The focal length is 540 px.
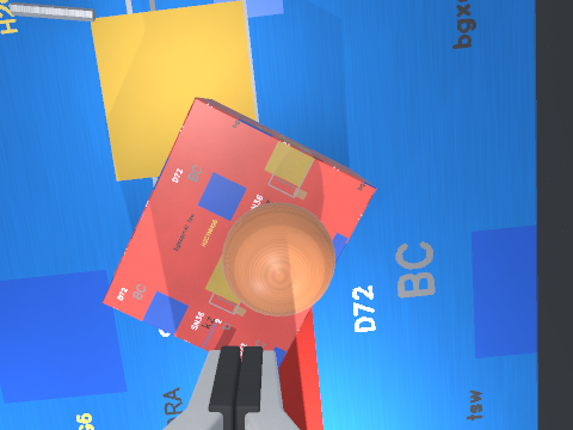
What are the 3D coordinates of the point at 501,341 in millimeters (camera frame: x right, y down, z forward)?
(163, 96, 422)

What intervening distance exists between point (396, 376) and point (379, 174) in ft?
0.520

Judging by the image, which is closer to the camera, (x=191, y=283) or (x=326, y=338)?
(x=191, y=283)

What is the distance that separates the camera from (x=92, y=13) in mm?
357

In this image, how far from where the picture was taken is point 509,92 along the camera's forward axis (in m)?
0.386

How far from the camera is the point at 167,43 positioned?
369 millimetres

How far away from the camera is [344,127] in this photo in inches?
15.18

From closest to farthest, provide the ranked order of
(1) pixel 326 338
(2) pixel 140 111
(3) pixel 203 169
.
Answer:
(3) pixel 203 169, (2) pixel 140 111, (1) pixel 326 338

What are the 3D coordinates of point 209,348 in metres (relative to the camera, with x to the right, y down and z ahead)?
(-0.045, 0.077, 0.311)

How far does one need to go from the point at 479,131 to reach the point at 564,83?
38.9cm

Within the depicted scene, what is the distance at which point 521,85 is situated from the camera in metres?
0.385

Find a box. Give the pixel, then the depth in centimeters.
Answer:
(199, 219), 29.6 centimeters

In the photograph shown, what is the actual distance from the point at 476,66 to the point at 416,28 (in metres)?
0.050

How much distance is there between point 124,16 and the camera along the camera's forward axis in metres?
0.364

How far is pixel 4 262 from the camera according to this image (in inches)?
15.51

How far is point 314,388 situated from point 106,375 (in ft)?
0.533

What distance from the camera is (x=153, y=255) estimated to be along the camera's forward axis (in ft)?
0.979

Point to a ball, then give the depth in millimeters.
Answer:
[278, 259], 244 millimeters
